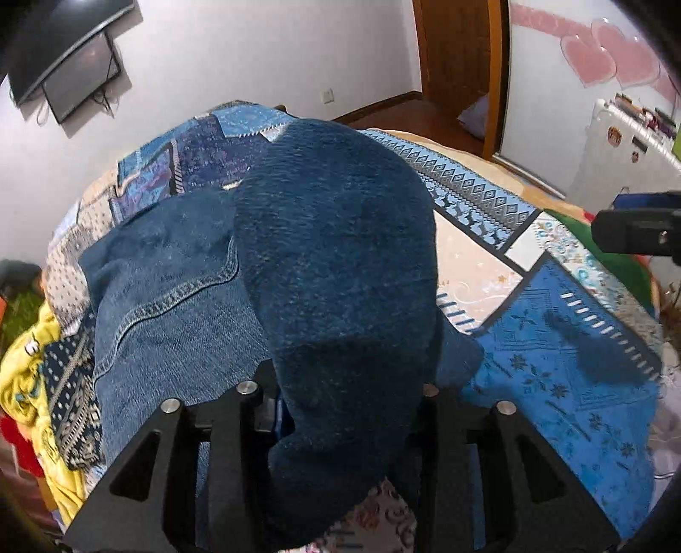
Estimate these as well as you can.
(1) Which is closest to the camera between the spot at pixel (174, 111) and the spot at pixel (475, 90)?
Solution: spot at pixel (174, 111)
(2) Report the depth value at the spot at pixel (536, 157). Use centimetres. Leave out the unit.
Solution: 82.1
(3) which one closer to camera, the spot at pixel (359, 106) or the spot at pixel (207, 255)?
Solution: spot at pixel (207, 255)
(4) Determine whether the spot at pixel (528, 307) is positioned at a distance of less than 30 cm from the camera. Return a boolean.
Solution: True
